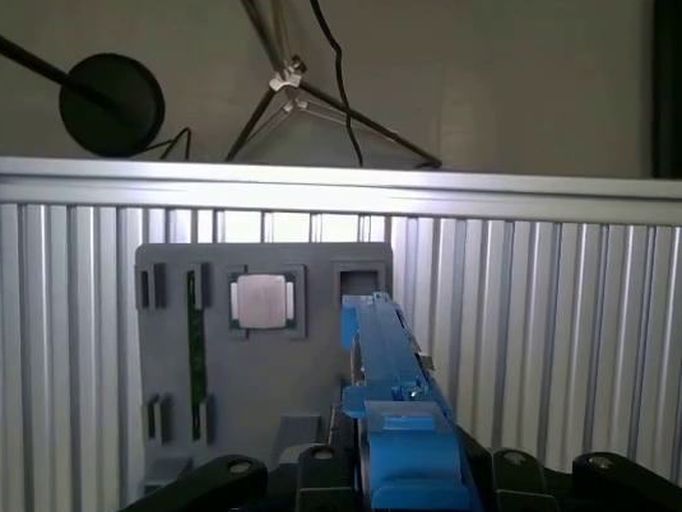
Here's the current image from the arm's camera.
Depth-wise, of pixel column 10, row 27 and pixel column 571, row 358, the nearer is pixel column 571, row 358.
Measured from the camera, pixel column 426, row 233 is 41.7 cm away.
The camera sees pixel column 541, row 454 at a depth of 41.8 cm.
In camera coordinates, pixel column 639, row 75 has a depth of 120.8 cm.
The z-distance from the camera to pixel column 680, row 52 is 111.4 cm.
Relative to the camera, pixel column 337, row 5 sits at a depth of 121.2 cm.
